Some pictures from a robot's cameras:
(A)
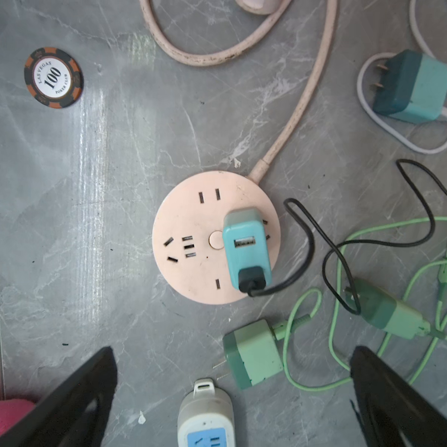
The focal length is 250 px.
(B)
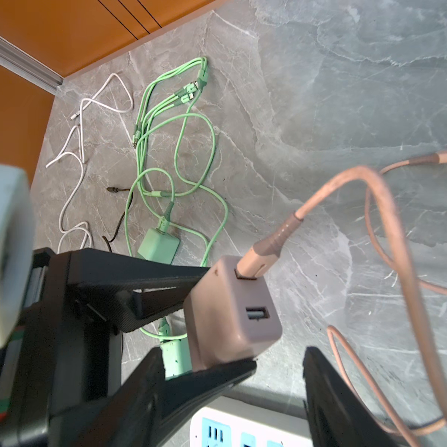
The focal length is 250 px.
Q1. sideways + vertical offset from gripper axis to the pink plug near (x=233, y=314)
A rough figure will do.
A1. Left by 1 mm, then up by 8 mm

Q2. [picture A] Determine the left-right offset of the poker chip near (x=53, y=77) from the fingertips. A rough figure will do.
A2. Left by 137 mm

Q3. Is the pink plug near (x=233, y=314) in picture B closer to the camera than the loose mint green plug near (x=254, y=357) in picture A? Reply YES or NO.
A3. YES

